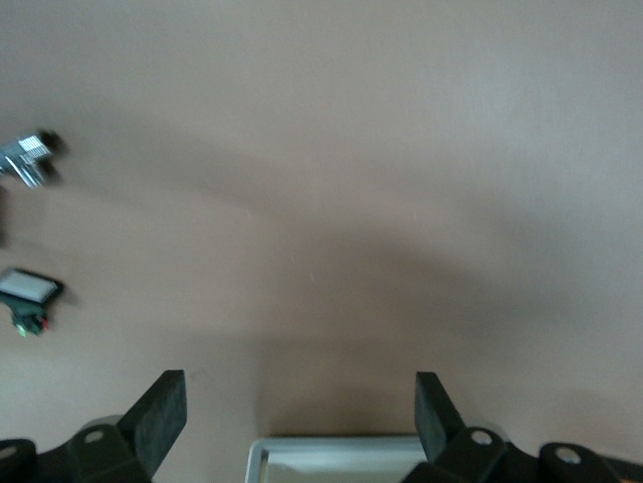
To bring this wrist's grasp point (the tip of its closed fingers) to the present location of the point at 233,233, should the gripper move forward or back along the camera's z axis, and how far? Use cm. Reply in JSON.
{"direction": "forward", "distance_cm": 18.9}

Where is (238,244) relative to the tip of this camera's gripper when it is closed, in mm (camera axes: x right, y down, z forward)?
(-69, -64, 193)

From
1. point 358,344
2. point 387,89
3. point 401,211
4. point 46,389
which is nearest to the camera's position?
point 387,89

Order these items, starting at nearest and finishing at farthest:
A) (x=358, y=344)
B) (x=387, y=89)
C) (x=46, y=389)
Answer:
(x=387, y=89), (x=358, y=344), (x=46, y=389)

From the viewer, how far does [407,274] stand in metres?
0.369

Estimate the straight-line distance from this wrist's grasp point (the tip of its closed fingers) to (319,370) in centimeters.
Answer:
26.4

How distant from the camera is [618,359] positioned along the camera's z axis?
1.348 ft

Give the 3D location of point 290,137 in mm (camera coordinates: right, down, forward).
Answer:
(-28, -88, 318)

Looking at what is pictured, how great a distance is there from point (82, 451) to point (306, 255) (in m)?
0.271

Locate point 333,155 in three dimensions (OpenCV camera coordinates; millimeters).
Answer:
(7, -75, 324)

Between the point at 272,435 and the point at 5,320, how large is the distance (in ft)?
1.017

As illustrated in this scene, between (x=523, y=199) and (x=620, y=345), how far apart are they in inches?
8.19

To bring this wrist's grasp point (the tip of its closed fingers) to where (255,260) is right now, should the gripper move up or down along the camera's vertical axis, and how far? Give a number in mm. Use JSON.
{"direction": "up", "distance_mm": 49}

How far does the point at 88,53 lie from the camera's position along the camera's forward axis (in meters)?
0.293

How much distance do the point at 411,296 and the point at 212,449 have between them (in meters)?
0.311

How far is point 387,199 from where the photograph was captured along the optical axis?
339 millimetres

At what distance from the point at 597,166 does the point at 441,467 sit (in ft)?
1.100

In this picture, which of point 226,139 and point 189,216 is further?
point 189,216

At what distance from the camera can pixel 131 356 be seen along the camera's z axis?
41.2 centimetres

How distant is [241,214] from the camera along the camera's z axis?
346 millimetres

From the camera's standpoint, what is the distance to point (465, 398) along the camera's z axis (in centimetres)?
43.5

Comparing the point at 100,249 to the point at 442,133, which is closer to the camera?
the point at 442,133

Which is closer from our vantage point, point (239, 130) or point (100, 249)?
point (239, 130)

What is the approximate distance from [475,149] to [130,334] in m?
0.377

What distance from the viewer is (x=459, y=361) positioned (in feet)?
1.355

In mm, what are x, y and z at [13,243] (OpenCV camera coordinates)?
(-288, -3, 358)

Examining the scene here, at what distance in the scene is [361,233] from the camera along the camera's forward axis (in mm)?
352
